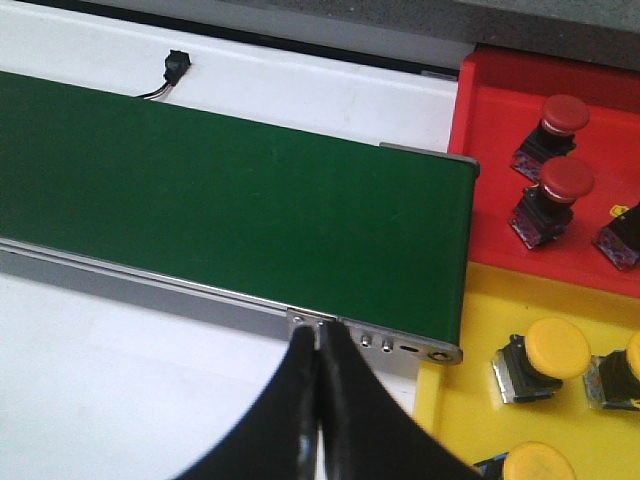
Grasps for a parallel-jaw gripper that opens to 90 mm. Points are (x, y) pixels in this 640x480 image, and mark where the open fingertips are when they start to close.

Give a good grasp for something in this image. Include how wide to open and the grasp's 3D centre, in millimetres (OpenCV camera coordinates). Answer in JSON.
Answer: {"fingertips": [[505, 325], [578, 402]], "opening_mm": 60, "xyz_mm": [143, 86, 318]}

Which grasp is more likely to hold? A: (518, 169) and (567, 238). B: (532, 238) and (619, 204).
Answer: A

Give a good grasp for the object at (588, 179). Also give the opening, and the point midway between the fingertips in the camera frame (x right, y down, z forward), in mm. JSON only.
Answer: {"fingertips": [[514, 170], [586, 234]], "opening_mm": 73, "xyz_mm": [180, -21, 385]}

